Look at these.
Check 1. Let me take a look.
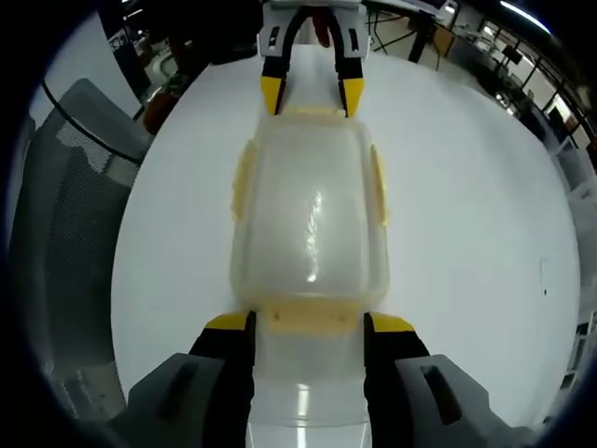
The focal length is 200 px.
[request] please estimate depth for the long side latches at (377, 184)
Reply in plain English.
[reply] The long side latches at (377, 184) sits about 15.4 centimetres away.
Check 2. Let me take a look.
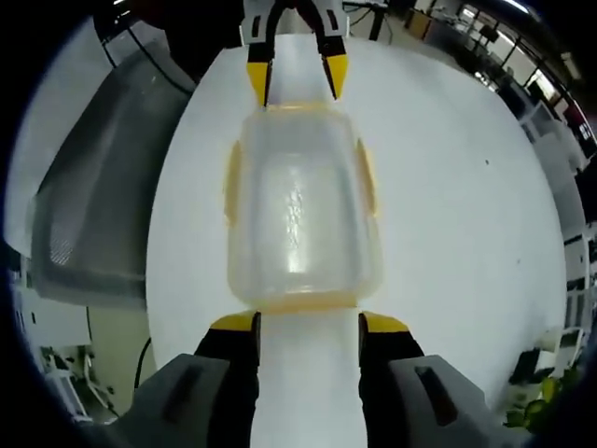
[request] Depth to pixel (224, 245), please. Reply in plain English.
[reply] Its depth is about 20.1 centimetres.
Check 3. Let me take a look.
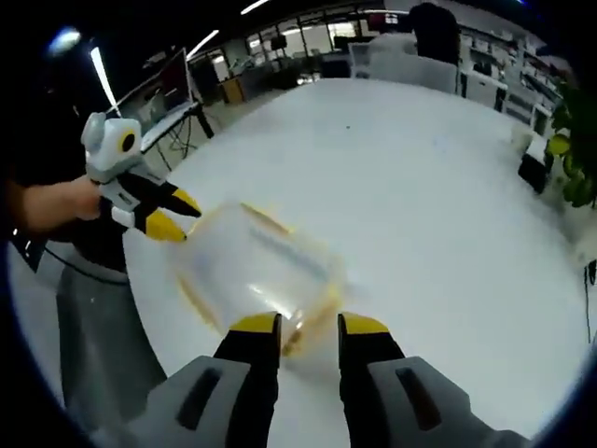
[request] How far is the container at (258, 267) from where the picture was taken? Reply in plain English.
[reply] 24.3 centimetres.
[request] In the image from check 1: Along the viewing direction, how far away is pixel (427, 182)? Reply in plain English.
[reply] The camera is 16.1 centimetres from pixel (427, 182).
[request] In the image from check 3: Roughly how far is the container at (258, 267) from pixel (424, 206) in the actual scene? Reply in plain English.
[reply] Somewhere around 23.8 centimetres.
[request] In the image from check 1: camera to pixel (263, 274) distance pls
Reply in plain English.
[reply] I'd say 13.0 centimetres.
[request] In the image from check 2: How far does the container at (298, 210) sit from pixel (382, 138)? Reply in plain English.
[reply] approx 16.4 centimetres
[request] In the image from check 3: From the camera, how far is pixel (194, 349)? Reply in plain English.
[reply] Somewhere near 18.7 centimetres.
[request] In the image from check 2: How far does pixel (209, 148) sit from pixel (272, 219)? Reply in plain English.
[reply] Roughly 14.7 centimetres.
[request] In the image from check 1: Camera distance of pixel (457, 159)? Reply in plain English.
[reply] That's 17.5 centimetres.
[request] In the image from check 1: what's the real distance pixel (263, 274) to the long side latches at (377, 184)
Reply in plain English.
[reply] approx 11.4 centimetres
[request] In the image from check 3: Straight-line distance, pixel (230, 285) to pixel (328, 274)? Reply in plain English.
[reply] Roughly 12.8 centimetres in a straight line.
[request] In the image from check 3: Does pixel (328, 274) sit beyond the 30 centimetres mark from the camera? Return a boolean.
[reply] False
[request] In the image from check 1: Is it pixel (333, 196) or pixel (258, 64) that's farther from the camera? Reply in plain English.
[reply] Pixel (258, 64) is more distant.
